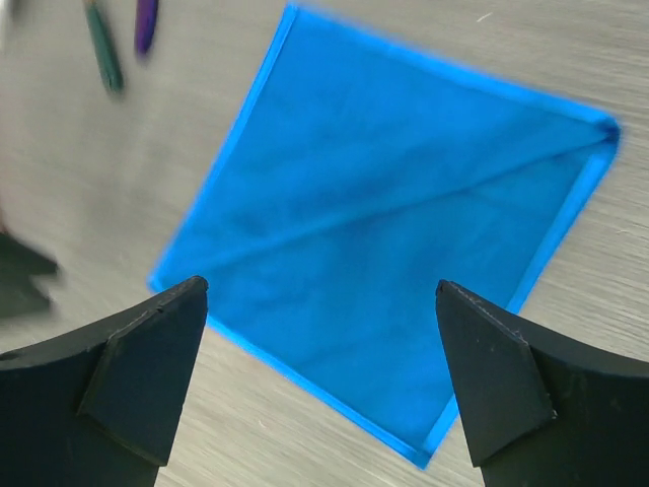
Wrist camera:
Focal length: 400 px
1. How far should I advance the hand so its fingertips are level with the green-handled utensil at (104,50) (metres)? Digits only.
0.252
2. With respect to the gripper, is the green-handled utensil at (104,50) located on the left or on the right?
left
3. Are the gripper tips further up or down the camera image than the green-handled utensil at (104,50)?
down
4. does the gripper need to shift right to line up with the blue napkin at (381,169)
yes
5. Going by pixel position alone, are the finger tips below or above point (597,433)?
above
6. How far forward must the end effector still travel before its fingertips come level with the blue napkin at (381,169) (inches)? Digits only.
5.3
